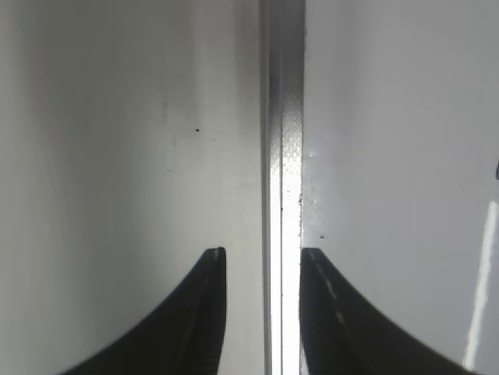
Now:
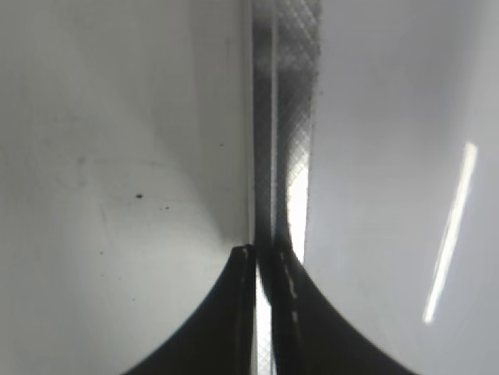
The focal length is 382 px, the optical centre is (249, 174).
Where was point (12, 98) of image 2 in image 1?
[140, 67]
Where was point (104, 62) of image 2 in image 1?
[190, 48]
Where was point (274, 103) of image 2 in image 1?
[280, 74]
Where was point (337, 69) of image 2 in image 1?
[315, 55]
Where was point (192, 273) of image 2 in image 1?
[227, 190]
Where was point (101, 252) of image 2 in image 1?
[172, 170]
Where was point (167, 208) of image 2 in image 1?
[215, 140]
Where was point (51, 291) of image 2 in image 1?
[138, 197]
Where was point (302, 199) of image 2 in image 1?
[297, 137]
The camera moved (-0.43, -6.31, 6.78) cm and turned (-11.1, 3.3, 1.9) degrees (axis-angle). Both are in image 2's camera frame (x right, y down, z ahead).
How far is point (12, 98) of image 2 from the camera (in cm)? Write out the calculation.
Same point in image 1: (140, 67)
Lens distortion: small
With the camera's turn undone = (140, 67) rotated by (11.1, -3.3, -1.9) degrees = (101, -17)
Disparity in y = -17 − 98 = -115 px
Pixels from centre = -17 − 174 = -191 px
Depth = (focal length × move down − pixels from centre × move ahead) ÷ disparity = (382 × (-6.31) − (-191) × 6.78) ÷ (-115) = (-2410.42 − (-1294.98)) ÷ (-115) = -1115.44 ÷ (-115) = 9.7 cm
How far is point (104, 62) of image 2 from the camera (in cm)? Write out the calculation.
Same point in image 1: (190, 48)
Lens distortion: small
With the camera's turn undone = (190, 48) rotated by (11.1, -3.3, -1.9) degrees = (155, -40)
Disparity in y = -40 − 62 = -102 px
Pixels from centre = -40 − 174 = -214 px
Depth = (focal length × move down − pixels from centre × move ahead) ÷ disparity = (382 × (-6.31) − (-214) × 6.78) ÷ (-102) = (-2410.42 − (-1450.92)) ÷ (-102) = -959.5 ÷ (-102) = 9.4 cm
